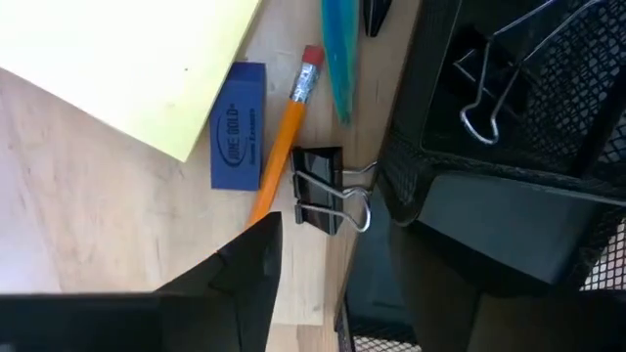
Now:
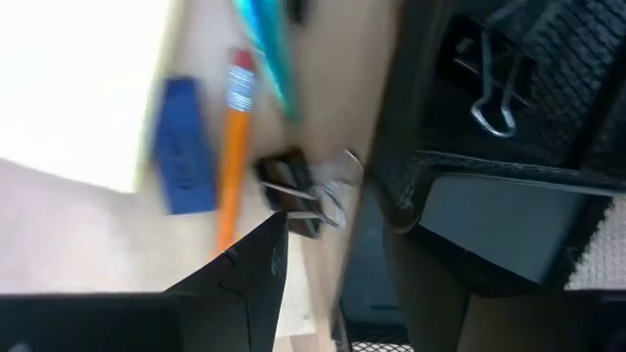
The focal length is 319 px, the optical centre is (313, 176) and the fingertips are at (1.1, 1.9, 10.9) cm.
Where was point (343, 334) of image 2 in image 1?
[346, 328]
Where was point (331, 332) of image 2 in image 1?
[334, 326]
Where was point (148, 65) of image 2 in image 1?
[225, 38]
